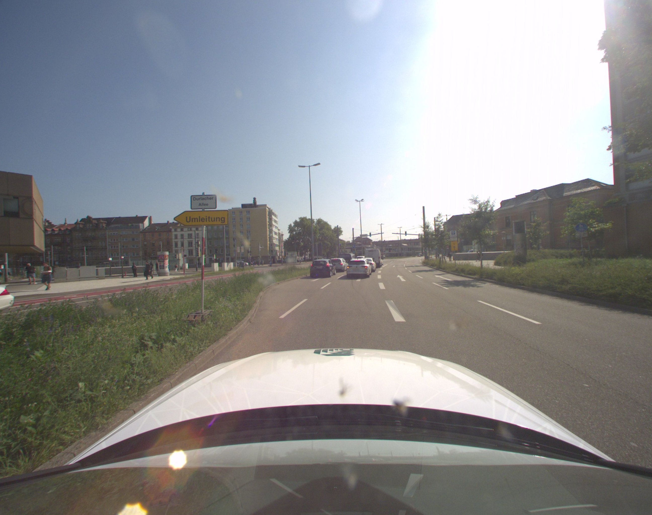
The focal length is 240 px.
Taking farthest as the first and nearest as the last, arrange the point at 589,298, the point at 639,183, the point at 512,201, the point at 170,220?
the point at 512,201 → the point at 589,298 → the point at 639,183 → the point at 170,220

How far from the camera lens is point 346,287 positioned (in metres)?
12.2

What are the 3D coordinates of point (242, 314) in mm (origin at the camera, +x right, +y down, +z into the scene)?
(-2071, 1349, 5747)

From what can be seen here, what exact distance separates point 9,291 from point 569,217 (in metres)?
32.1

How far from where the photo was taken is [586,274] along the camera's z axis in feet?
28.8

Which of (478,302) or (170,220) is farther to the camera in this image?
(478,302)

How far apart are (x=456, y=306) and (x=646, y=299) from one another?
14.6 ft

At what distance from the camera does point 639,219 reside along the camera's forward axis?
19.9 m

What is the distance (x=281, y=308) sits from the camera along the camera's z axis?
745cm

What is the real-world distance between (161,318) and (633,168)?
11797mm

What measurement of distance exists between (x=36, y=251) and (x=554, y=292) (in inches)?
1317

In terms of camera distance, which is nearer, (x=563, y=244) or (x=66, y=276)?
(x=66, y=276)

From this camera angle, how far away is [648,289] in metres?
6.35

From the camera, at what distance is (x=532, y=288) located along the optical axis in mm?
10095

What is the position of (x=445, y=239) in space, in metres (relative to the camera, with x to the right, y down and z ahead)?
(13.21, -1.94, 28.08)

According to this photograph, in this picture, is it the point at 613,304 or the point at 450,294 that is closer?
the point at 613,304

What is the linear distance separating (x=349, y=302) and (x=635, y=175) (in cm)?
864

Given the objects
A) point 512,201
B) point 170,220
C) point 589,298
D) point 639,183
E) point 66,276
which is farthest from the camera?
point 512,201

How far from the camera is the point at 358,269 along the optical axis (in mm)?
18003

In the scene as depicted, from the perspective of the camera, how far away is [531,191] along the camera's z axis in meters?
53.7

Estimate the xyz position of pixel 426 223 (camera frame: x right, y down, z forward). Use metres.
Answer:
(15.29, -5.07, 38.67)

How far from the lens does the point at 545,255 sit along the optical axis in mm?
24929

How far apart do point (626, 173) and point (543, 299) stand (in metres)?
4.06
